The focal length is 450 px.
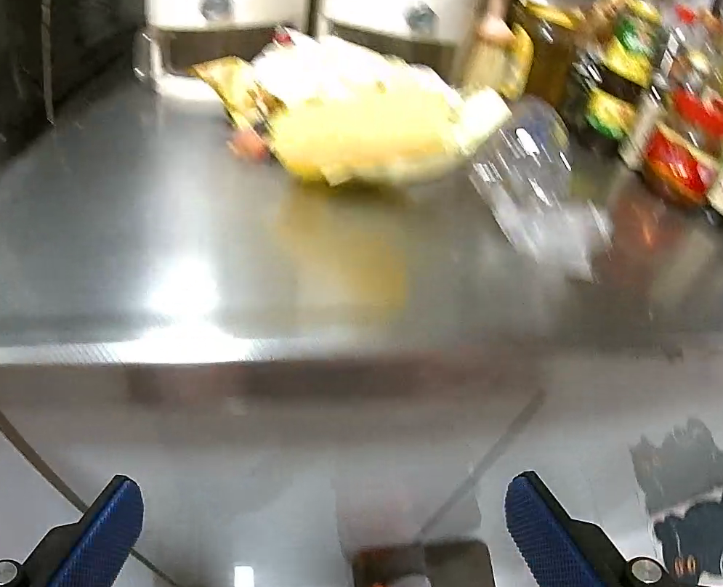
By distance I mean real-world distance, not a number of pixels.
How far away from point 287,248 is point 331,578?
68.8 cm

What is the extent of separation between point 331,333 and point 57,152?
27.6 cm

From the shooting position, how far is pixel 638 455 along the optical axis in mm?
432

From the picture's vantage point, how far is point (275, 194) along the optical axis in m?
0.255

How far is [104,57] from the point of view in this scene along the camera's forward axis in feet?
1.350

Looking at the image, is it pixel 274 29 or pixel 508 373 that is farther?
pixel 274 29

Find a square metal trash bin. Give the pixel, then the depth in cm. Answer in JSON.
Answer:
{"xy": [463, 582], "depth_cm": 53.9}

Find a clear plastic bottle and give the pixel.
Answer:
[532, 174]

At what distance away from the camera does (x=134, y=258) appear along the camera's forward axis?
0.650ft

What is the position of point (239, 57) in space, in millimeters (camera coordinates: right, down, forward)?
(-107, -224, 366)

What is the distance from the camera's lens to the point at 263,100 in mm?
279

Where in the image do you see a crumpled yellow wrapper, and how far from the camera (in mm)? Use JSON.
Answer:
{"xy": [363, 131], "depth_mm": 216}

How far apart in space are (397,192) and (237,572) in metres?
0.617

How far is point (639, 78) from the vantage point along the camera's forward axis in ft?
1.172

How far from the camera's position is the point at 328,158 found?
227 millimetres

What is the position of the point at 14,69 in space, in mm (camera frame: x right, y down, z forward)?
(-264, -191, 241)

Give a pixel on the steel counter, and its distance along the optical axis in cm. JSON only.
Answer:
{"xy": [152, 233], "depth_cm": 21.5}

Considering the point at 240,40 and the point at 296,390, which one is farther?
the point at 240,40

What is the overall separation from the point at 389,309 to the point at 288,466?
0.554 feet

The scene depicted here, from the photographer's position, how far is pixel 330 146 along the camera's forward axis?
222 mm

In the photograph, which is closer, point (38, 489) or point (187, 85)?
point (38, 489)
